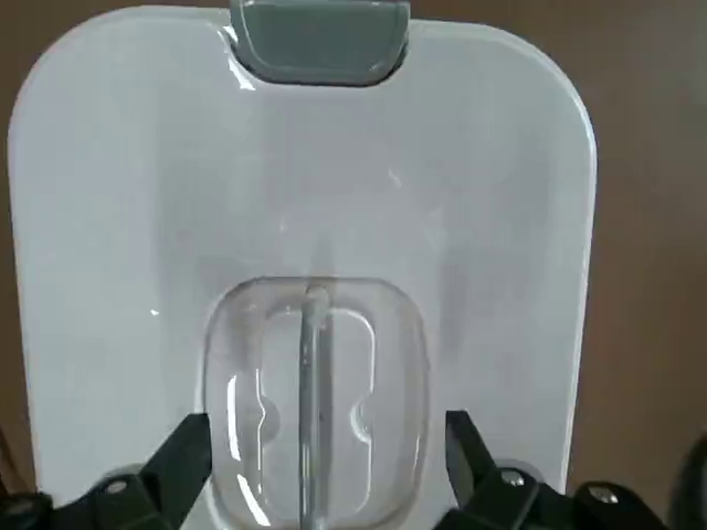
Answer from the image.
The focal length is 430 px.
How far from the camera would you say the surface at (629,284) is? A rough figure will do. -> About 35 cm from the camera.
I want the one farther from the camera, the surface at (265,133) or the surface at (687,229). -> That would be the surface at (687,229).
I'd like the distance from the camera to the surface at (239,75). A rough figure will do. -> 15 cm from the camera.
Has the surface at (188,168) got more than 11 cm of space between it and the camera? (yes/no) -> Yes.
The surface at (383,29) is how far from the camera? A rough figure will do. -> About 15 cm.
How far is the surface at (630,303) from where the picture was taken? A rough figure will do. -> 35 cm from the camera.
